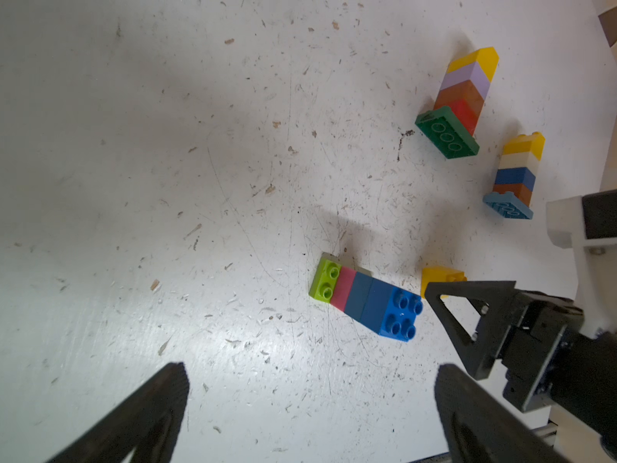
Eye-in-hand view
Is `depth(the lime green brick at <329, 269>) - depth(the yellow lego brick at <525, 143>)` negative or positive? negative
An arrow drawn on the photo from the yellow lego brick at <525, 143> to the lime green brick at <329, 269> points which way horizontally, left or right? left
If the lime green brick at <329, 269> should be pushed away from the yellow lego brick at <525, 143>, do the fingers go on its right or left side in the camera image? right
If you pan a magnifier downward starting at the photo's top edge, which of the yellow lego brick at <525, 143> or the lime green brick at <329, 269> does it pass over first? the yellow lego brick
